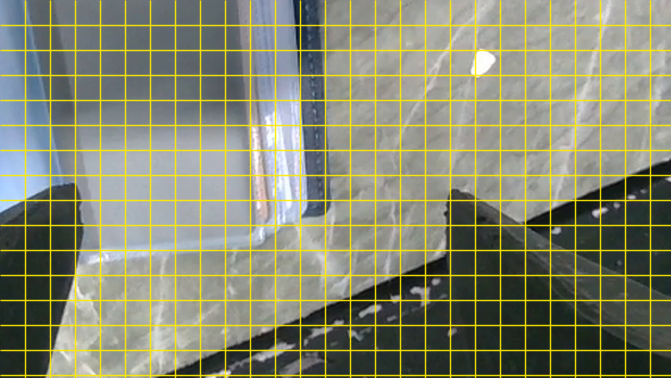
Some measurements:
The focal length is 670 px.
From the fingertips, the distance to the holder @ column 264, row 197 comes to two inches.
